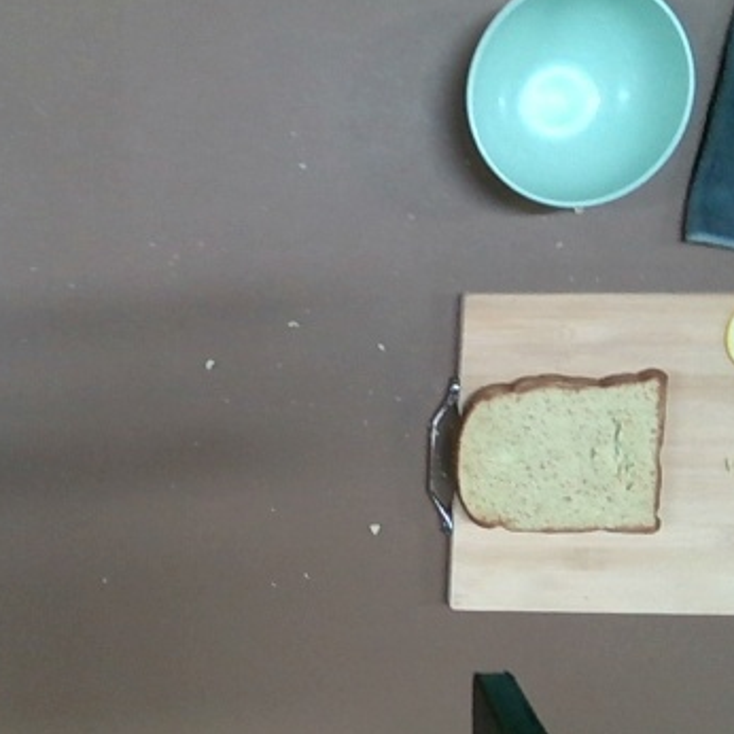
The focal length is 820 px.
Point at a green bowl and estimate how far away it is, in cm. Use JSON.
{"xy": [582, 79], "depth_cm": 51.9}
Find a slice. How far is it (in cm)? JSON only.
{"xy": [558, 450], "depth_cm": 58.0}
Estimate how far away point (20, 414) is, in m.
0.61
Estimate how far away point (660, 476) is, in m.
0.58
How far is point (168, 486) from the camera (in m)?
0.61
